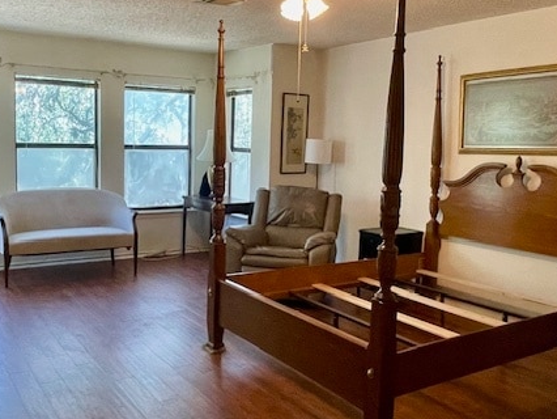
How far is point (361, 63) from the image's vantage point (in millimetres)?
5643

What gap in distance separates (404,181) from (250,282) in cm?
210

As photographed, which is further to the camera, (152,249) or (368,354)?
(152,249)

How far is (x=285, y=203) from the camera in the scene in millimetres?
5487

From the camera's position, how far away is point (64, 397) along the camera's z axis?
306 centimetres

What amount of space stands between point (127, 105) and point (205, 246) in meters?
1.93

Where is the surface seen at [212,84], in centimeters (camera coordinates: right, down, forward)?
(-79, -150, 680)

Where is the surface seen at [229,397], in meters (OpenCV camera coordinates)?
(-0.27, 1.01, 3.13)

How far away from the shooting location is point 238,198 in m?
6.61

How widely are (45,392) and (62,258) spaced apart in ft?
10.5

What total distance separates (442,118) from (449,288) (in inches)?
57.1

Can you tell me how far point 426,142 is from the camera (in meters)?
5.01

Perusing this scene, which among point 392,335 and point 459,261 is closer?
point 392,335

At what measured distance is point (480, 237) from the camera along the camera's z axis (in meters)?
4.43

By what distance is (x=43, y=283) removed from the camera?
209 inches

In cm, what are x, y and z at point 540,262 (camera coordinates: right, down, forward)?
(185, 37, 416)

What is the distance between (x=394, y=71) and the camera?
2494mm

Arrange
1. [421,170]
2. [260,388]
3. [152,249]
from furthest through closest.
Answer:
[152,249] → [421,170] → [260,388]

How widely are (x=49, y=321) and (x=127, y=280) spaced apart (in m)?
1.27

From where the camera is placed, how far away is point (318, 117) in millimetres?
6201

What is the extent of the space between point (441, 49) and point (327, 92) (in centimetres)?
153

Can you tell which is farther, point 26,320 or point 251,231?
point 251,231

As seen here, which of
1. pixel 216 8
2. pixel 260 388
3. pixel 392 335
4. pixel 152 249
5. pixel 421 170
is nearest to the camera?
pixel 392 335
